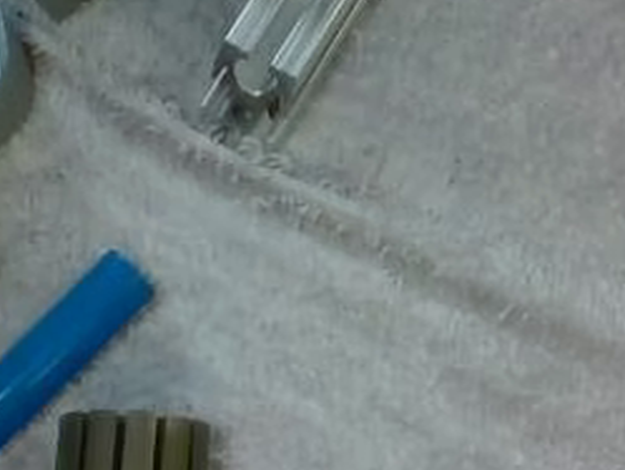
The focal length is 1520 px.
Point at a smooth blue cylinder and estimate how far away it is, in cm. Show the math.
Pixel: (111, 292)
Edge pixels: (30, 329), (76, 375)
Size in pixels = √((76 - 30)² + (375 - 329)²) = 65 px
Physical size ≈ 1.8 cm
Distance from the camera = focal length × physical size / size in pixels = 1520 × 1.8 / 65 = 42.1 cm
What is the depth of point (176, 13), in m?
0.46
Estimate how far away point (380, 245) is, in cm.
43.4
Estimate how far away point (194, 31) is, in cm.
45.7
